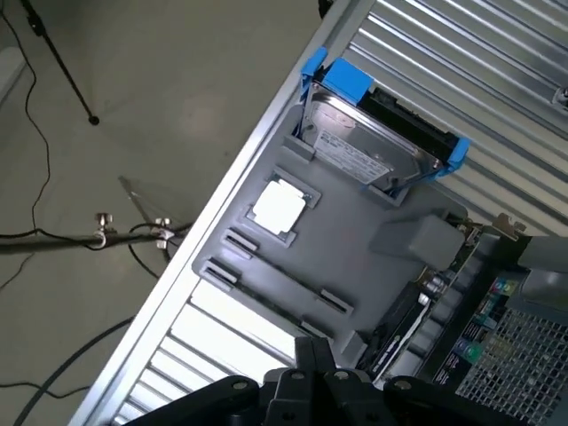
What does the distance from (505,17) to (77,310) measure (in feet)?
4.593

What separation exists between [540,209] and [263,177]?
297mm

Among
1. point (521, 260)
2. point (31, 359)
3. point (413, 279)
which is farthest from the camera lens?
point (31, 359)

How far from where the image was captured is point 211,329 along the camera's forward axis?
36.4 centimetres

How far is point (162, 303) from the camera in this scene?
369 mm

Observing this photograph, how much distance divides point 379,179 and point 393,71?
0.153 m

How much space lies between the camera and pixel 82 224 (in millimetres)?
1223

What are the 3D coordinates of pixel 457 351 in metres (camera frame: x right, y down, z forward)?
(0.168, 0.130, 0.334)

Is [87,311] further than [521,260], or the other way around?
[87,311]

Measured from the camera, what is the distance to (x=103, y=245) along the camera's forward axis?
539 mm

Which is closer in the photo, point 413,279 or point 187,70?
point 413,279

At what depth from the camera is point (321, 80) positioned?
0.214 m

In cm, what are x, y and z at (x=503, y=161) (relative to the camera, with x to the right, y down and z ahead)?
(23.7, -6.0, 37.2)

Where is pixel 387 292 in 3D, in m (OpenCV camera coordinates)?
(0.106, 0.077, 0.356)

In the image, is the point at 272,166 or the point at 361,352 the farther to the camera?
the point at 272,166

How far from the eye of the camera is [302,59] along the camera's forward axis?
37.6 cm

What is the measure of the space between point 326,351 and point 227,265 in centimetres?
23.5

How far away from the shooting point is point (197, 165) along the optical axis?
123.6 centimetres

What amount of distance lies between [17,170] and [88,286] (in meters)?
0.489

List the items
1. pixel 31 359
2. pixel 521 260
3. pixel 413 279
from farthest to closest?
pixel 31 359, pixel 413 279, pixel 521 260

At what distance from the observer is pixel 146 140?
4.074 ft

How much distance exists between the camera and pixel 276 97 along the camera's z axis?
374mm

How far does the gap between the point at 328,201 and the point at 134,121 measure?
1109 millimetres
